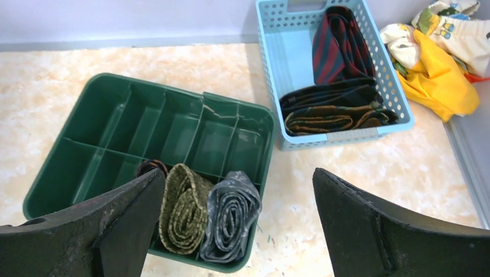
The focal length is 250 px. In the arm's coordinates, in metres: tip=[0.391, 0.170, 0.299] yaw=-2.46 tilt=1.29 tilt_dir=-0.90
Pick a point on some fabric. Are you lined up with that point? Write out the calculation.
Fabric: pixel (233, 200)
Where the gripper would land, going straight down: (239, 218)
Gap right in the picture ≈ -0.009 m
Gap up in the picture ≈ 0.025 m
Picture right, in the arm's axes = (cos(yaw), sin(yaw)) = (cos(-2.46), sin(-2.46)) = (-0.777, -0.630)
Picture up, in the arm's axes = (-sin(yaw), cos(yaw)) = (0.630, -0.777)
Move = gap right * picture right + gap up * picture up = -0.009 * (-0.777, -0.630) + 0.025 * (0.630, -0.777) = (0.023, -0.014) m
Goal = tip + move = (0.391, 0.170) + (0.023, -0.014) = (0.414, 0.156) m
Length of the move = sqrt(0.023^2 + (-0.014)^2) = 0.027 m
Lined up (within 0.02 m)? 0.027 >= 0.02, so no
